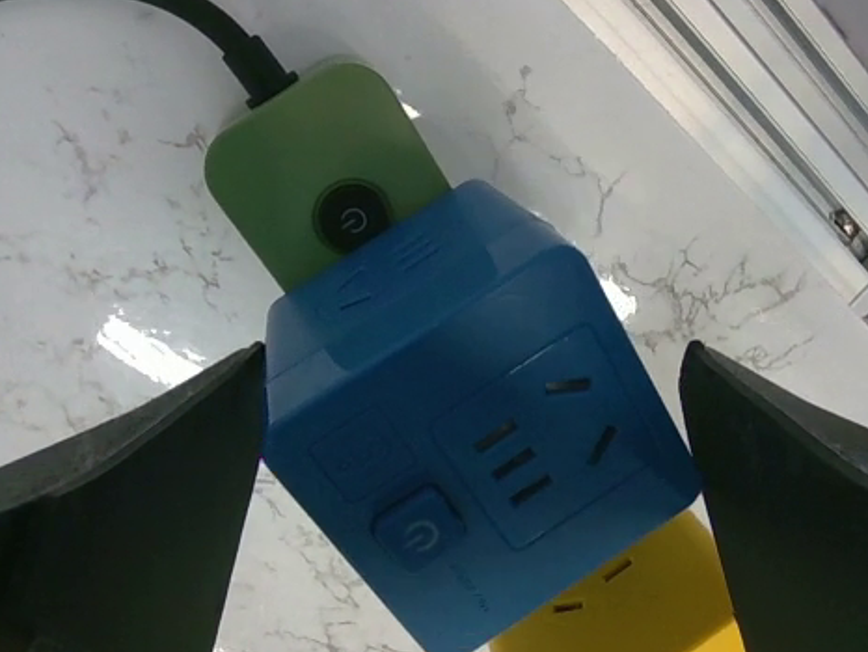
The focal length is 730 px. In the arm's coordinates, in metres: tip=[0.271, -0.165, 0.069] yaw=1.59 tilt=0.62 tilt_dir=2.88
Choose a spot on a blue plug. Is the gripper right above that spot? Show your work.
Blue plug: at (472, 431)
Where the gripper would land: (473, 366)
Gap right in the image ≈ -0.006 m
Gap up in the image ≈ 0.001 m
Image right, in the arm's axes = (cos(yaw), sin(yaw)) = (cos(1.59), sin(1.59)) = (-0.019, 1.000)
Image up, in the arm's axes = (-sin(yaw), cos(yaw)) = (-1.000, -0.019)
Move = gap right · image right + gap up · image up = -0.006 · (-0.019, 1.000) + 0.001 · (-1.000, -0.019) = (-0.001, -0.006) m
Goal = tip + move = (0.271, -0.165) + (-0.001, -0.006) = (0.270, -0.171) m
Length of the move = √((-0.001)² + (-0.006)²) = 0.006 m
Lined up (within 0.02 m)? 0.006 < 0.02, so yes
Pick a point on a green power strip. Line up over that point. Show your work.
Green power strip: at (326, 164)
Where the gripper would land: (473, 366)
Gap right in the image ≈ -0.027 m
Gap up in the image ≈ 0.038 m
Image right, in the arm's axes = (cos(yaw), sin(yaw)) = (cos(1.59), sin(1.59)) = (-0.019, 1.000)
Image up, in the arm's axes = (-sin(yaw), cos(yaw)) = (-1.000, -0.019)
Move = gap right · image right + gap up · image up = -0.027 · (-0.019, 1.000) + 0.038 · (-1.000, -0.019) = (-0.037, -0.028) m
Goal = tip + move = (0.271, -0.165) + (-0.037, -0.028) = (0.234, -0.193) m
Length of the move = √((-0.037)² + (-0.028)²) = 0.046 m
Lined up before the move (within 0.02 m)? 0.046 ≥ 0.02, so no
